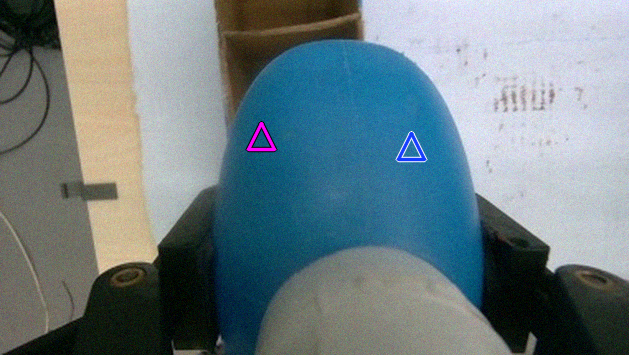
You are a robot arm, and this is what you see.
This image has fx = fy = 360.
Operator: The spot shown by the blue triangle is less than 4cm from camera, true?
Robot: no
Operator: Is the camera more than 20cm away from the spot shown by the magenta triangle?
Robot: no
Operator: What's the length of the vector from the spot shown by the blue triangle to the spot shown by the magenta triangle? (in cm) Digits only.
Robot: 3.3
